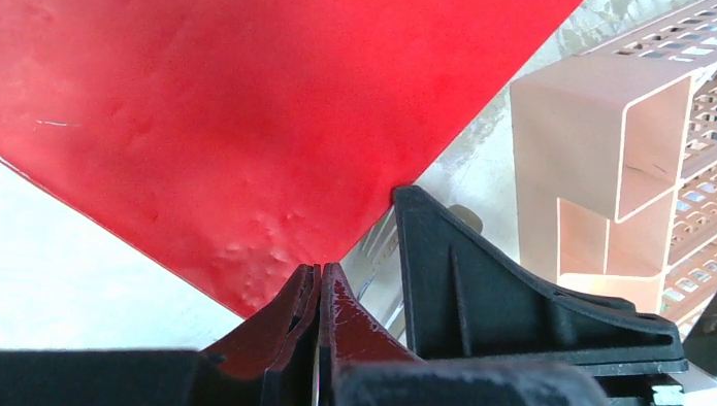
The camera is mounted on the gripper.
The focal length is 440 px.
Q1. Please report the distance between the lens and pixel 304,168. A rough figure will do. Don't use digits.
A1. One hundred ninety-five millimetres.

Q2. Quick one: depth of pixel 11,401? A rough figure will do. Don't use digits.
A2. Thirty millimetres.

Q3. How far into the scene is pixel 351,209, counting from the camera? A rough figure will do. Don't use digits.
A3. Two hundred fourteen millimetres.

